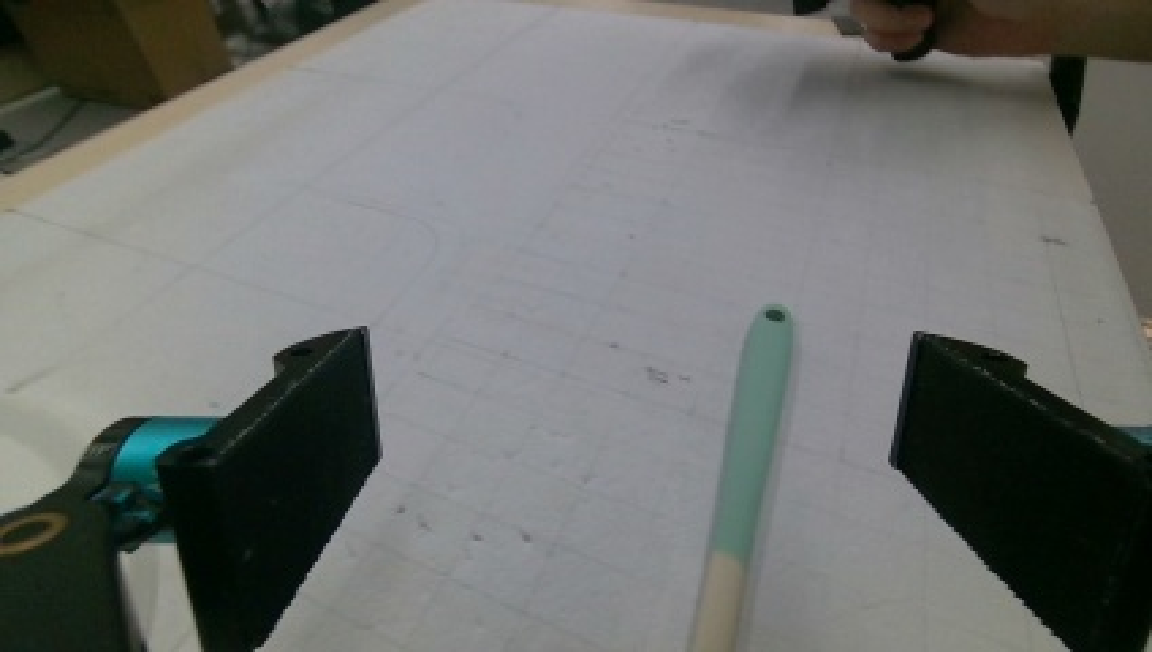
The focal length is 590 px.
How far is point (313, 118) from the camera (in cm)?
37.2
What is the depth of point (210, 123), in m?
0.37
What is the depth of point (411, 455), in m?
0.19
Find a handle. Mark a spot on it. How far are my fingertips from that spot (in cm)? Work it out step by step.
Where the fingertips would meet: pixel (626, 365), depth: about 11.4 cm
Handle: pixel (748, 436), depth: about 19.1 cm
Forward = object depth - fingertip depth = 19.1 - 11.4 = 7.7 cm
Right of the fingertips: about 4.6 cm
Down from the fingertips: about 2.8 cm
Total distance = sqrt(forward^2 + right^2 + down^2) = sqrt(7.7^2 + 4.6^2 + 2.8^2) = 9.4 cm
